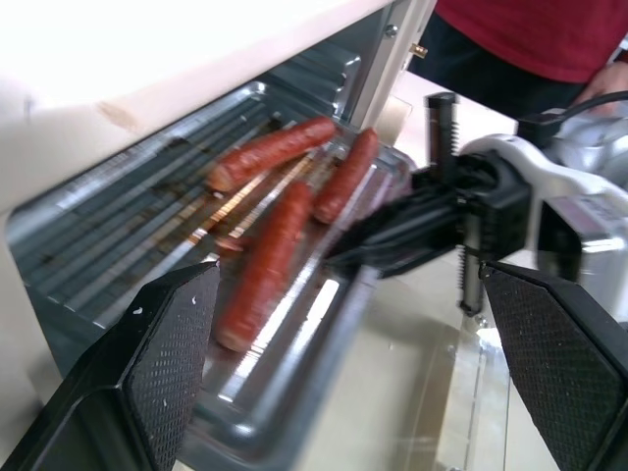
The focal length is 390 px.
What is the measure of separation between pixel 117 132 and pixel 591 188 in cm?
17.1

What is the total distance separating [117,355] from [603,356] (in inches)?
3.03

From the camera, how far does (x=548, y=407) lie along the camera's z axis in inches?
2.88

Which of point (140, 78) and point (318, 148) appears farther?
point (318, 148)

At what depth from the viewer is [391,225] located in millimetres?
179

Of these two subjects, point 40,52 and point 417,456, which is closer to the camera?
point 40,52

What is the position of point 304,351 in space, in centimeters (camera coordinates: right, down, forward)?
(-0.4, 4.6, 15.7)

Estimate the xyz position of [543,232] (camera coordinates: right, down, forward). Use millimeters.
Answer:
(97, -2, 162)

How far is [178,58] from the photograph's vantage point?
0.233 ft

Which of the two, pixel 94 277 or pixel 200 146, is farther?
pixel 200 146

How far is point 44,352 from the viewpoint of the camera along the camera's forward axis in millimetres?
71

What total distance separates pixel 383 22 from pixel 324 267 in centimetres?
15.9

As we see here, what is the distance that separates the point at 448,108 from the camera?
0.18m

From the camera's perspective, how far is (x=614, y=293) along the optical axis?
0.469 feet

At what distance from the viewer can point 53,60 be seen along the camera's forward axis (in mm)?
61

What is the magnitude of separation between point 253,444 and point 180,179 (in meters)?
0.14

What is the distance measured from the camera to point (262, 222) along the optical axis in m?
0.20
